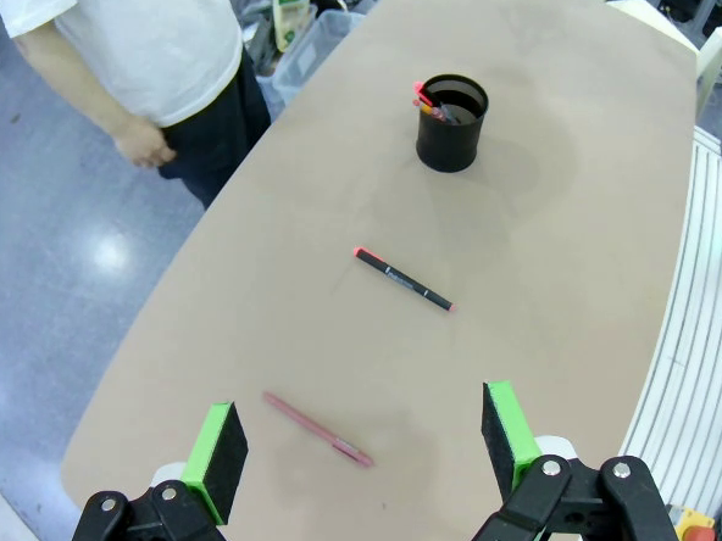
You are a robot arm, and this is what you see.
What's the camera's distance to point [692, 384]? approximately 55.9 cm
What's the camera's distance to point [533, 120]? approximately 58.9 cm
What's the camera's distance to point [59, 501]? approximately 131.8 cm
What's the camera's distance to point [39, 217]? approximately 180.0 cm
